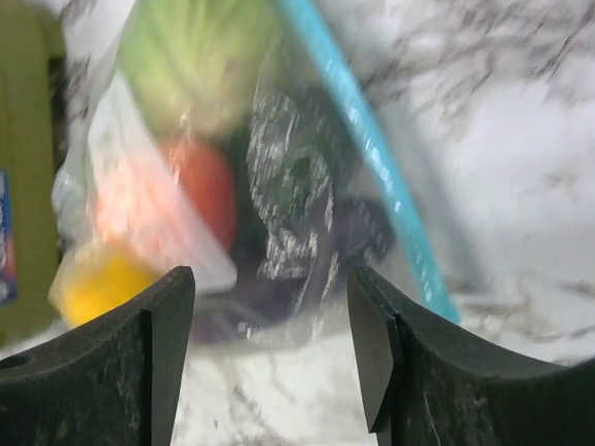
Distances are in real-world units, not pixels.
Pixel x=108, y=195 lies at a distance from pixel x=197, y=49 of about 8.6cm.
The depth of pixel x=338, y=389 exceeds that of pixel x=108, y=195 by 6.7cm.
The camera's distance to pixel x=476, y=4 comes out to 20.7cm.
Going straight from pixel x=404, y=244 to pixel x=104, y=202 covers 15.3cm.
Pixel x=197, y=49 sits 21.8cm from the camera.
